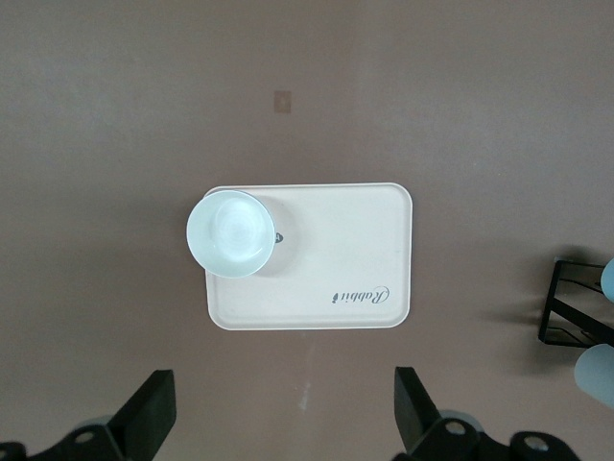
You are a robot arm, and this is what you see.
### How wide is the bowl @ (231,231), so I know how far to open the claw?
121 millimeters.

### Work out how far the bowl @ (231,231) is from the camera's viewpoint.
536 millimeters.

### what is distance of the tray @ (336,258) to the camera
560 millimeters.

